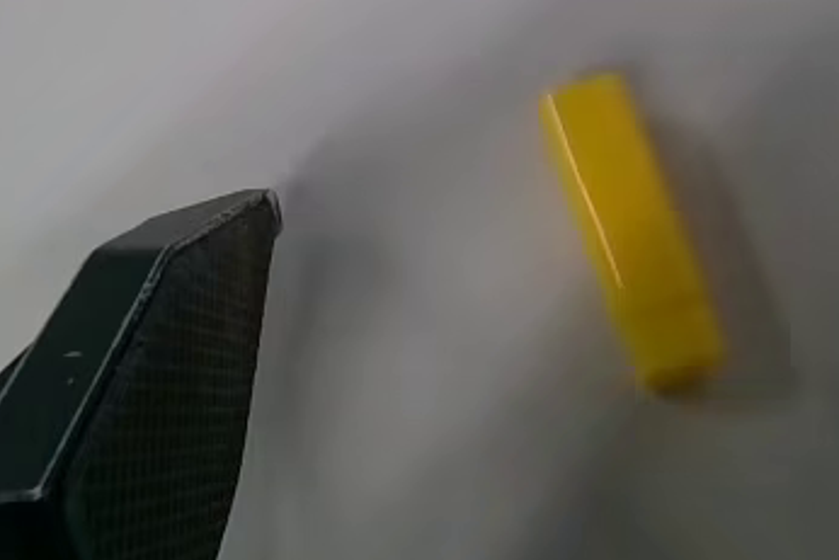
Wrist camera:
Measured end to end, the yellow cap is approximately 35mm.
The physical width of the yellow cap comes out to 10mm.
